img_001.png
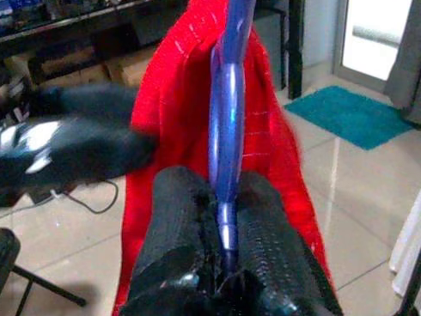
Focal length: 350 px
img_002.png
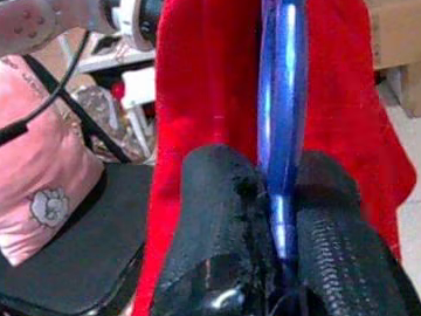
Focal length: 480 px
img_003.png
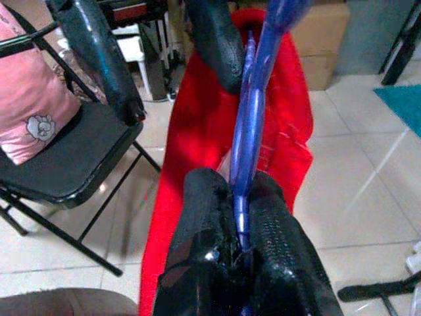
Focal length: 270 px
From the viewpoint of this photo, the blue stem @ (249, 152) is 3 inches away.
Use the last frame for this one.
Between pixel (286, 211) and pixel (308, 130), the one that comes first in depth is pixel (286, 211).
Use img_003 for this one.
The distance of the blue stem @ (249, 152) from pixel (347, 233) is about 40 inches.
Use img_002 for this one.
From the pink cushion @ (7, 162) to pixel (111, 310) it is 12 inches.
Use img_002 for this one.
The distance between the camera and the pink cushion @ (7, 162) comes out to 33 inches.
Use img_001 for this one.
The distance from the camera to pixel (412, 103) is 53 inches.
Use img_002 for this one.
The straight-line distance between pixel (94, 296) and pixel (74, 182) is 9 inches.
